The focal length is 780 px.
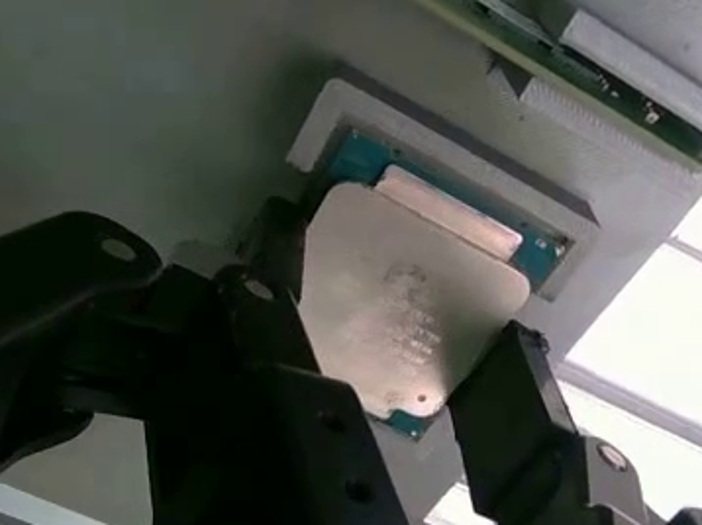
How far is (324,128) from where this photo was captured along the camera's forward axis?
5.38 inches

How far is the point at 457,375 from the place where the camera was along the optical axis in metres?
0.152

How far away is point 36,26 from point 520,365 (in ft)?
0.349

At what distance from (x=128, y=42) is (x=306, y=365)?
7.8 centimetres

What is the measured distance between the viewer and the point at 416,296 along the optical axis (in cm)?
14.4

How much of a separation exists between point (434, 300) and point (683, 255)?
60 millimetres

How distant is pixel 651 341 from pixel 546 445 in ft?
0.212

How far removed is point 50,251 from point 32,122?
0.205ft

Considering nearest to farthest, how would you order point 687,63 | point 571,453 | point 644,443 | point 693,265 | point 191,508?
point 191,508, point 571,453, point 687,63, point 693,265, point 644,443

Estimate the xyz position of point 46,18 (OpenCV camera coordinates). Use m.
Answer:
(-0.054, -0.043, 0.141)

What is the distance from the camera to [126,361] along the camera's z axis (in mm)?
103

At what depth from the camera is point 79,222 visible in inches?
4.19

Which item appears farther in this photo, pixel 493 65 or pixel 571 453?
pixel 493 65

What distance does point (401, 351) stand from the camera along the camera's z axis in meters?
0.150

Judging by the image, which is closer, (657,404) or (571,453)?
(571,453)

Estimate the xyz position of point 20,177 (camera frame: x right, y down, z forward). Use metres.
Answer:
(-0.065, -0.017, 0.155)

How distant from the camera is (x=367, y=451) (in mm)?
84

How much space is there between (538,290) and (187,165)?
0.072 meters

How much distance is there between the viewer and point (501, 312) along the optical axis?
146mm

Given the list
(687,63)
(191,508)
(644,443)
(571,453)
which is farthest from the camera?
(644,443)

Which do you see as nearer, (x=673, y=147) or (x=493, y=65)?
(x=673, y=147)

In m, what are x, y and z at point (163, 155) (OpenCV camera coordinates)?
(-0.036, -0.020, 0.152)

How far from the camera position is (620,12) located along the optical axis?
0.453 feet
